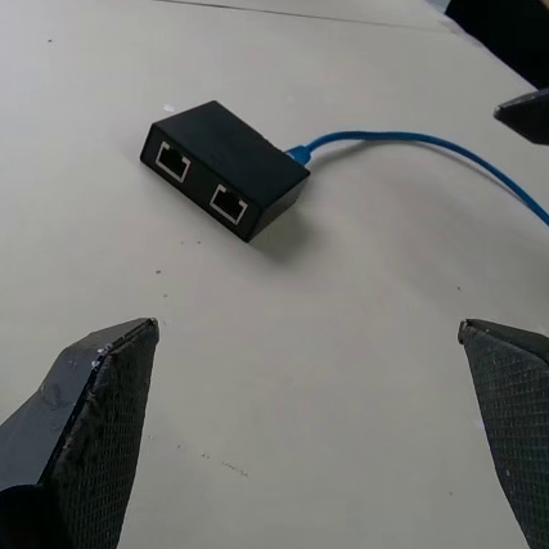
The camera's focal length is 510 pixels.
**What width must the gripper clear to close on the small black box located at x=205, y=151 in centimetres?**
6.1 centimeters

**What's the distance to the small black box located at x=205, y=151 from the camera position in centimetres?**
20.5 centimeters

